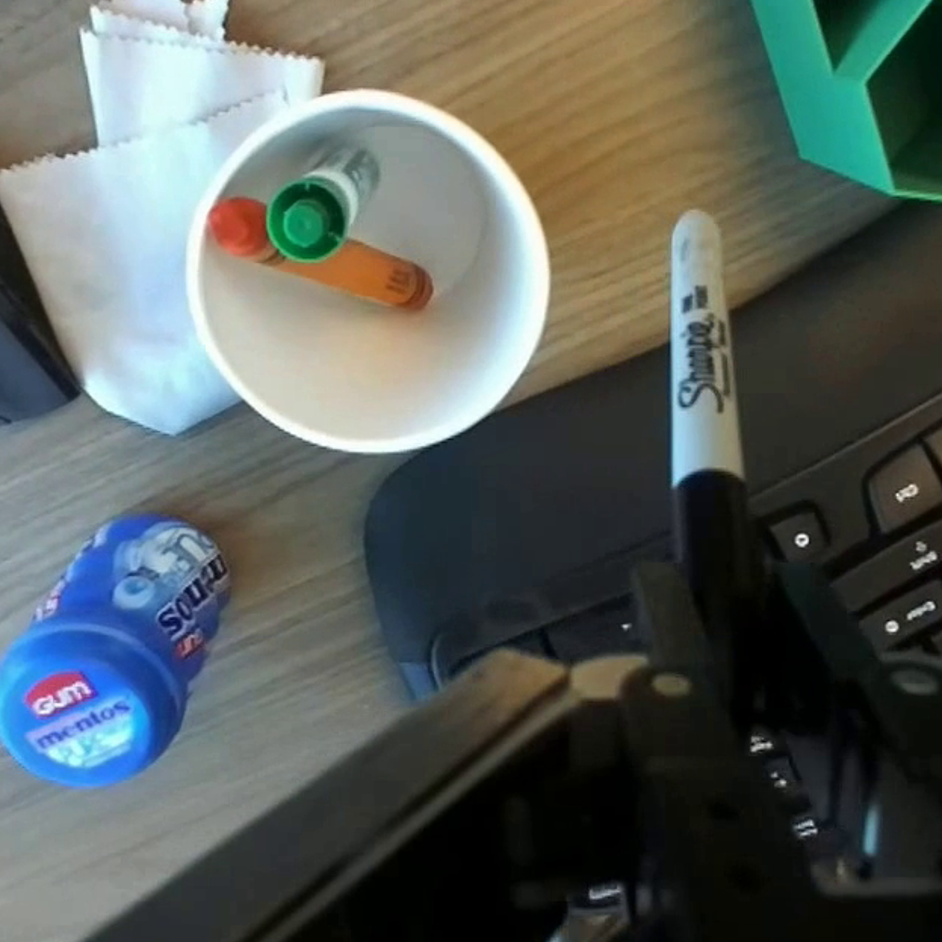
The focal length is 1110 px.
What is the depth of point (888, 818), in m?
0.117
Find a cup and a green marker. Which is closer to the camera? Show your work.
Cup: at (366, 377), depth ≈ 32.4 cm
Green marker: at (319, 203), depth ≈ 25.3 cm
Comparison: 25.3 < 32.4
Closer to the camera: green marker
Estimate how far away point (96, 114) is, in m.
0.355
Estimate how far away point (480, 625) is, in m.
0.400
